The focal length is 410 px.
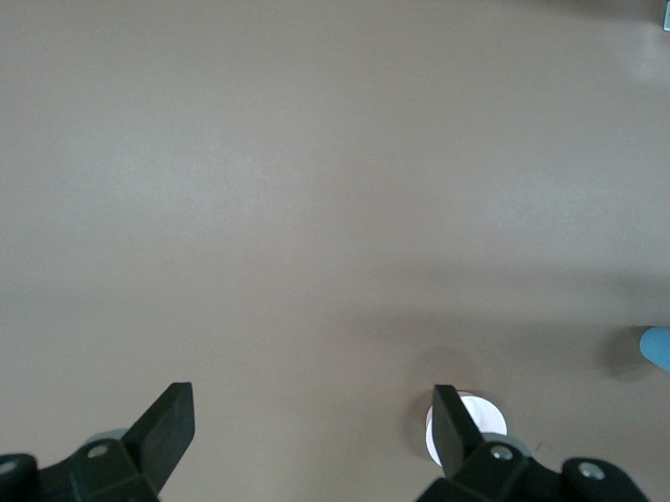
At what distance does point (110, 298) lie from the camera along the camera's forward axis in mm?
593

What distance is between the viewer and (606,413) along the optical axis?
25.02 inches

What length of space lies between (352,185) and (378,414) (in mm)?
351

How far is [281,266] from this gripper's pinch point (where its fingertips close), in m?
0.44

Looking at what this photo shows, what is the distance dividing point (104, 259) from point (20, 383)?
22.6 centimetres

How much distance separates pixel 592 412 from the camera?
0.63 meters

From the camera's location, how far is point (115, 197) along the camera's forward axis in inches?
22.90

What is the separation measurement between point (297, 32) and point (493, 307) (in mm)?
494

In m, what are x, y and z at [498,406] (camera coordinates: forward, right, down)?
(0.628, 0.250, 0.235)

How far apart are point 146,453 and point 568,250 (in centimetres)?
64.3

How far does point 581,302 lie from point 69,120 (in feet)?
2.63

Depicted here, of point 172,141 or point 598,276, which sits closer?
point 172,141

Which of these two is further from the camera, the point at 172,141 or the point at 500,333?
the point at 500,333

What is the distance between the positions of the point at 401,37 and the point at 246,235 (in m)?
0.36

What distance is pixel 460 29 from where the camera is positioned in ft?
1.90

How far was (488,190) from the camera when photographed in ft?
1.97

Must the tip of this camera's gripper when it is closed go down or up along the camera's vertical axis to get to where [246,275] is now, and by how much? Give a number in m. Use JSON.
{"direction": "up", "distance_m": 0.033}

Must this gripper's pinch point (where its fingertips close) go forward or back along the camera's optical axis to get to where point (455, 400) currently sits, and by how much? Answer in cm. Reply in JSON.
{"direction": "back", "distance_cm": 2.8}

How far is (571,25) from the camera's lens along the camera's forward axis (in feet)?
1.92

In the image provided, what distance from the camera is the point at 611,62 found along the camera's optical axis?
1.936ft

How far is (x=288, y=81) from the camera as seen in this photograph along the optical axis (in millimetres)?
577

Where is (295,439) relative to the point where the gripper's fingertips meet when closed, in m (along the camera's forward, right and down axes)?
(0.457, -0.055, 0.221)

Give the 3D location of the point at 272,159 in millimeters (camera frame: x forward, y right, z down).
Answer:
(585, -95, -139)

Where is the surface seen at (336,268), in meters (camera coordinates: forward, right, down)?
(0.602, -0.003, 0.019)
